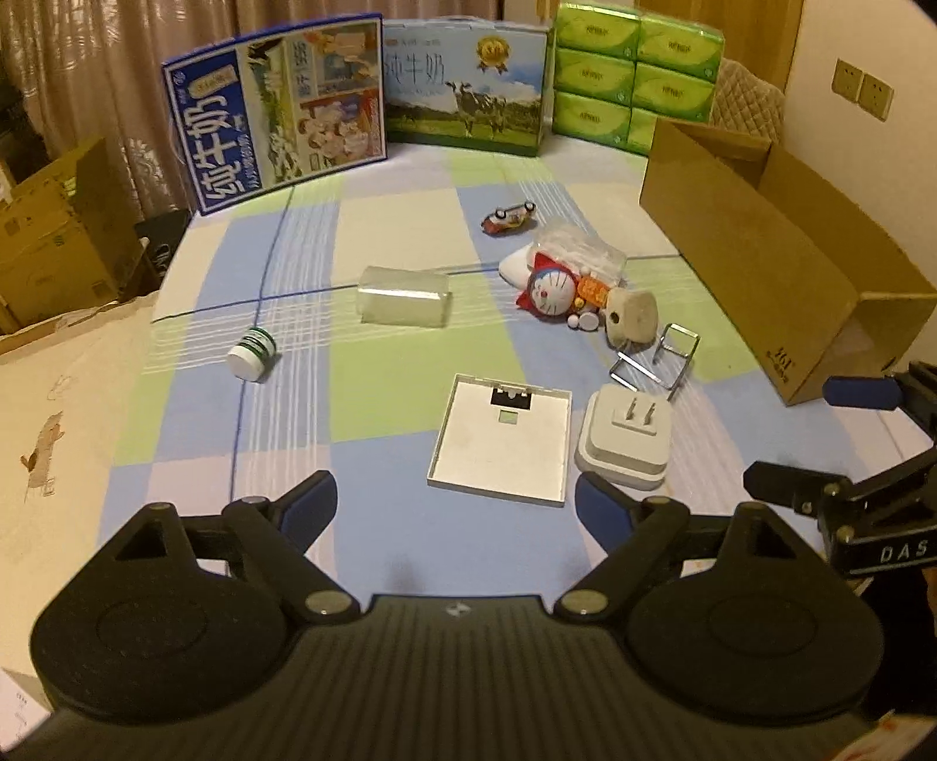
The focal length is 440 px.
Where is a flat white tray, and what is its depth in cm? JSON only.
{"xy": [501, 444], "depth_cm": 28.7}
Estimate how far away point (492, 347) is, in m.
0.348
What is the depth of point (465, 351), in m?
0.345
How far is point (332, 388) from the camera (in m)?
0.320
